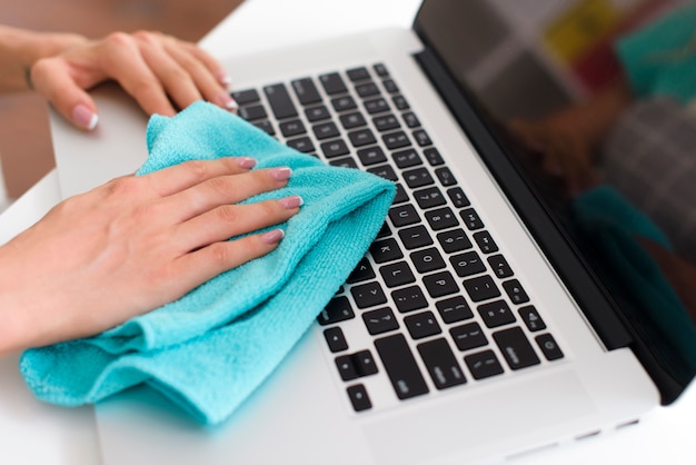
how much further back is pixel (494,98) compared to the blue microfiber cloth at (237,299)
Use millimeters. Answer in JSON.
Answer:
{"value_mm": 165}
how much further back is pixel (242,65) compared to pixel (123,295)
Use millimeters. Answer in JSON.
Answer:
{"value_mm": 222}
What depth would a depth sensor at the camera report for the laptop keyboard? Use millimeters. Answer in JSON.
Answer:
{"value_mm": 752}
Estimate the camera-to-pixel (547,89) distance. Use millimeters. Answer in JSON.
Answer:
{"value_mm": 800}
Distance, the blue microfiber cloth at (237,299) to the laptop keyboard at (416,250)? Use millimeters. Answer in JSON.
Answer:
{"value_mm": 137}
